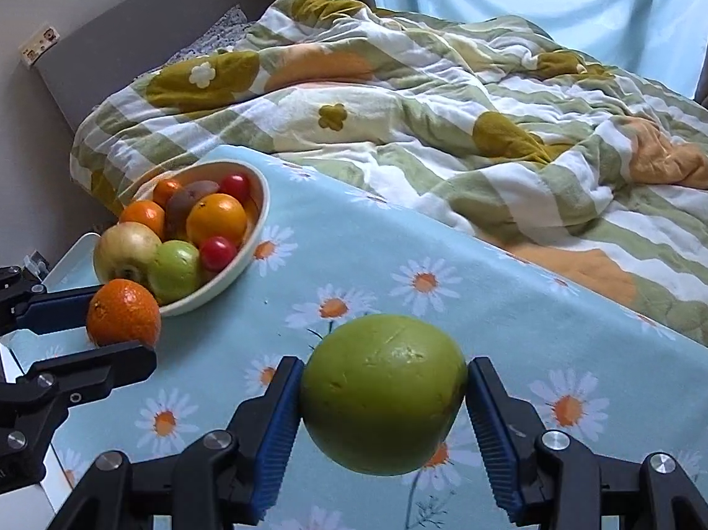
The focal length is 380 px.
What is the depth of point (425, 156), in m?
0.678
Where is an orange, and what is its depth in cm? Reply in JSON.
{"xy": [123, 313], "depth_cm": 12.5}
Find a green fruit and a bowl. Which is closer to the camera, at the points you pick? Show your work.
Green fruit: pixel (384, 394), depth ≈ 9.2 cm
Bowl: pixel (252, 245), depth ≈ 30.6 cm
Depths: 9.2 < 30.6
Answer: green fruit
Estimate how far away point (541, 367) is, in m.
0.248
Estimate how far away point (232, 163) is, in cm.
37.7
